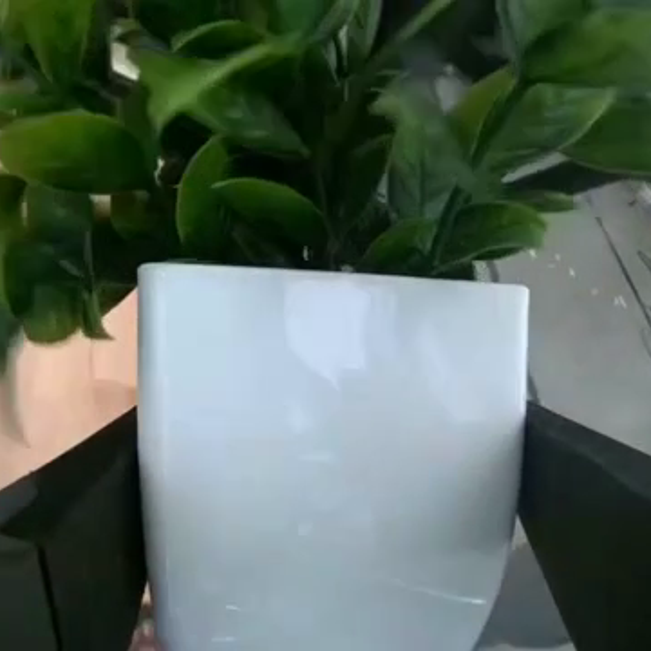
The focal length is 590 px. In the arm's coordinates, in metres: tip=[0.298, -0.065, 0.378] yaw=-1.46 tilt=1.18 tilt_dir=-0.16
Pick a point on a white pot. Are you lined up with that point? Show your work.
White pot: pixel (333, 380)
Going straight down, the gripper lands at: (342, 433)
Error right in the image ≈ -0.019 m
Error up in the image ≈ -0.011 m (measured parallel to the ground, though from here the point appears above the landing spot)
Image right, in the arm's axes = (cos(yaw), sin(yaw)) = (cos(-1.46), sin(-1.46)) = (0.111, -0.994)
Image up, in the arm's axes = (-sin(yaw), cos(yaw)) = (0.994, 0.111)
Move = error right · image right + error up · image up = -0.019 · (0.111, -0.994) + (-0.011) · (0.994, 0.111) = (-0.013, 0.018) m
New position = tip + move = (0.298, -0.065) + (-0.013, 0.018) = (0.285, -0.047) m
Length of the move = √((-0.013)² + 0.018²) = 0.022 m
Lined up (within 0.02 m)? 0.022 ≥ 0.02, so no
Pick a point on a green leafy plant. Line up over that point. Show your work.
Green leafy plant: pixel (116, 150)
Going straight down, the gripper lands at: (342, 433)
Error right in the image ≈ -0.056 m
Error up in the image ≈ 0.022 m
Image right, in the arm's axes = (cos(yaw), sin(yaw)) = (cos(-1.46), sin(-1.46)) = (0.111, -0.994)
Image up, in the arm's axes = (-sin(yaw), cos(yaw)) = (0.994, 0.111)
Move = error right · image right + error up · image up = -0.056 · (0.111, -0.994) + 0.022 · (0.994, 0.111) = (0.016, 0.058) m
New position = tip + move = (0.298, -0.065) + (0.016, 0.058) = (0.314, -0.007) m
Length of the move = √(0.016² + 0.058²) = 0.060 m
Lined up before moving (within 0.02 m)? 0.060 ≥ 0.02, so no
